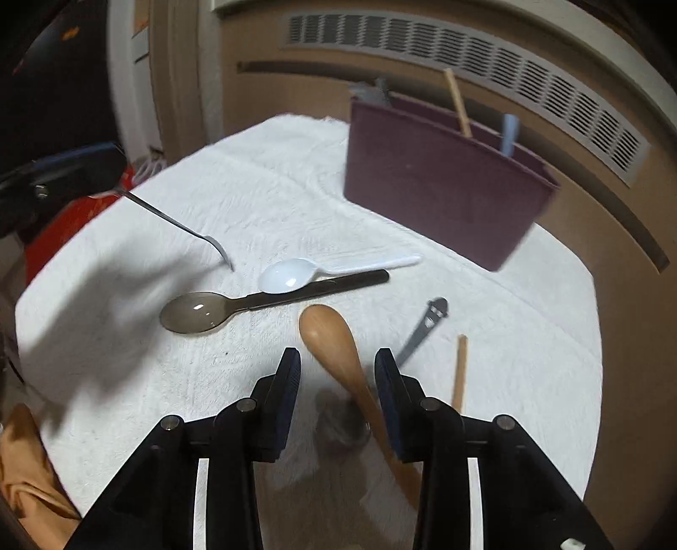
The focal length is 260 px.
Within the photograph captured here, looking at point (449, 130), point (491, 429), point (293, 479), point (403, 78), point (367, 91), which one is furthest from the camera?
point (403, 78)

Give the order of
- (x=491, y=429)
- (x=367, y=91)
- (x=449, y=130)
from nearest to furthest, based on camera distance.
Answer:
(x=491, y=429) < (x=449, y=130) < (x=367, y=91)

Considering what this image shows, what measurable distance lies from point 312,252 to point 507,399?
188 mm

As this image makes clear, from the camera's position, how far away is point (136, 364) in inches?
5.24

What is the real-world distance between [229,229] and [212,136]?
50.2 cm

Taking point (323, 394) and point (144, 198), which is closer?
point (323, 394)

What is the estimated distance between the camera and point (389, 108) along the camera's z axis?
0.550 ft

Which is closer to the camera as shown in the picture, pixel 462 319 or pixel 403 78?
pixel 462 319

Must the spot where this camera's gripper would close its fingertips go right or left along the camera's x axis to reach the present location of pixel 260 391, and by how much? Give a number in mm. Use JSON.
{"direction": "left", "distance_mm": 29}

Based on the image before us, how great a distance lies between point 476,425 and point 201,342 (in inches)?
6.23

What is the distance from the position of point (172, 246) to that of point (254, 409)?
18.9 cm

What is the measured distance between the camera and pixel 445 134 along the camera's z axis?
158mm

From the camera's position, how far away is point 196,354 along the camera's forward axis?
0.479 ft

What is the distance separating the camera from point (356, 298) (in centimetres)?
18.5

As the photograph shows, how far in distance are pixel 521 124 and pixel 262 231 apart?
1.115 feet

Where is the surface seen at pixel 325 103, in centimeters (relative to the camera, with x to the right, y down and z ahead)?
(-1.9, -31.6, 36.8)

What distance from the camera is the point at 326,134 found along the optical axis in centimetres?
35.7

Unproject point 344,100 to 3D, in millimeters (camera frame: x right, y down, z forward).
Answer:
(13, -305, 347)

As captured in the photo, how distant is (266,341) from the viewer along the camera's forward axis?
0.16 metres

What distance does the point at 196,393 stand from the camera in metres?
0.13

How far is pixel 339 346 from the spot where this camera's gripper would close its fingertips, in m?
0.02

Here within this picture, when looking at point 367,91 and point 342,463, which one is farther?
point 367,91

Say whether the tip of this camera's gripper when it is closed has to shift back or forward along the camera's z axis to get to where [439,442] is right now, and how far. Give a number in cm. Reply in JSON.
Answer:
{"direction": "back", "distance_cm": 7.0}

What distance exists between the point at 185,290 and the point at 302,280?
0.09 m

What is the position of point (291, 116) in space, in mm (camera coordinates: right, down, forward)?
(-83, -315, 402)

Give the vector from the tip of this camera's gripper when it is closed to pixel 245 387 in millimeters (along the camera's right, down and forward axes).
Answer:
(-55, 23, 9)

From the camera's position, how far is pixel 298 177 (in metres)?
0.27
